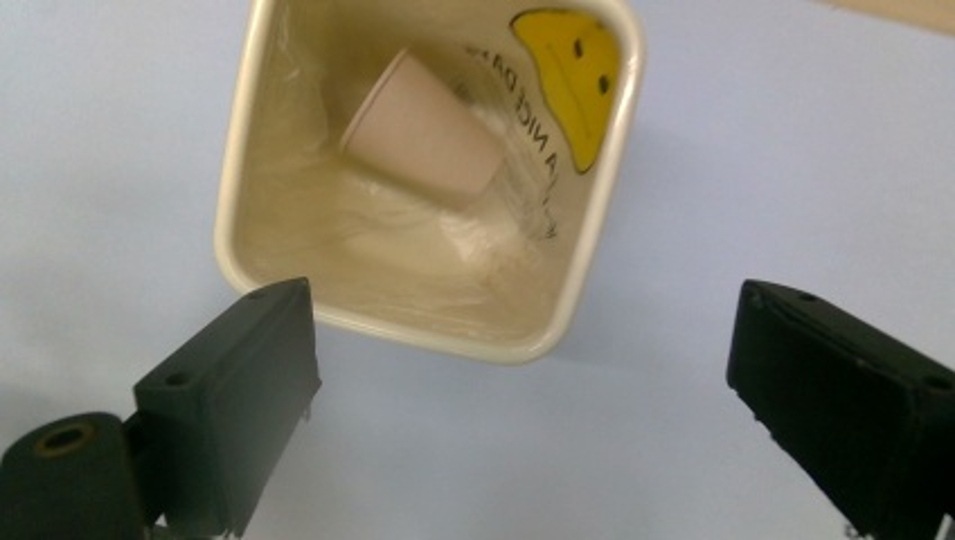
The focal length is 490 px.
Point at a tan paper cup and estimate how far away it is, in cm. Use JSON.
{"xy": [415, 133], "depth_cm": 28.8}
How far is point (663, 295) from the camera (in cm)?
34.7
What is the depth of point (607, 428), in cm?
35.9
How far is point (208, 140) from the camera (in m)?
0.34
